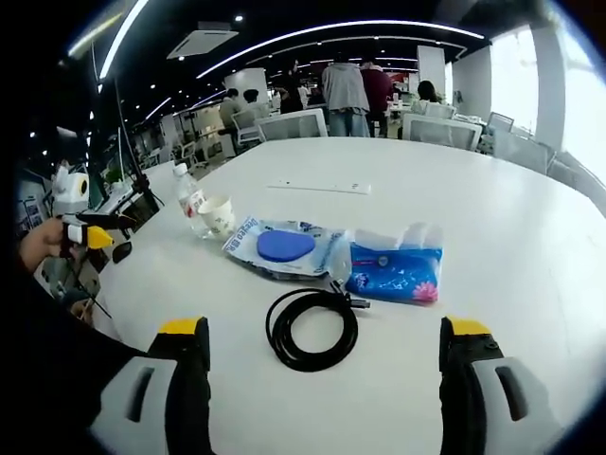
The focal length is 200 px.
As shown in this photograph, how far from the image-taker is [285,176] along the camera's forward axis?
2.105 feet

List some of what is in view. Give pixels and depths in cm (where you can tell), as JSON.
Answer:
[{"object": "tissue pack", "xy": [394, 272], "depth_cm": 26.4}, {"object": "cable", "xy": [312, 328]}, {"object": "bottle", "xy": [193, 202], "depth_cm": 36.4}, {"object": "packet", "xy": [281, 248], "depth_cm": 34.5}, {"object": "white table", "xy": [492, 218], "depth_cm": 35.7}]

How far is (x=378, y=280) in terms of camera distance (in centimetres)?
26.6

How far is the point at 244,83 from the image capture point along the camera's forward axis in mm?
4051

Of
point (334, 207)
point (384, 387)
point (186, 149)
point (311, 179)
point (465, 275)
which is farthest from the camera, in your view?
point (186, 149)

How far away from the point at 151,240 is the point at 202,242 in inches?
9.90

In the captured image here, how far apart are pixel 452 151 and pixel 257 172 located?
892 millimetres

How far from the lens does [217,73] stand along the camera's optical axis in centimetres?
368.8

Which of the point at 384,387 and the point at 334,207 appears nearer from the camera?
the point at 384,387

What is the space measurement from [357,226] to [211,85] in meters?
6.272

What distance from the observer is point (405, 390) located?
0.156m

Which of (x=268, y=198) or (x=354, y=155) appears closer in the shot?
(x=268, y=198)

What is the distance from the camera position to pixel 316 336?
0.229m

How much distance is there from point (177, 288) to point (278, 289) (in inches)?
8.60

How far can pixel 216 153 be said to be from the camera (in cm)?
407.9

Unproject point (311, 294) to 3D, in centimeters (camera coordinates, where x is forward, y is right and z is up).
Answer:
(27.0, -1.2, -9.0)

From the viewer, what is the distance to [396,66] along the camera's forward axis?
3723 mm

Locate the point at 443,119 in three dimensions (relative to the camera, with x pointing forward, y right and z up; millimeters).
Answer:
(743, 610, 545)
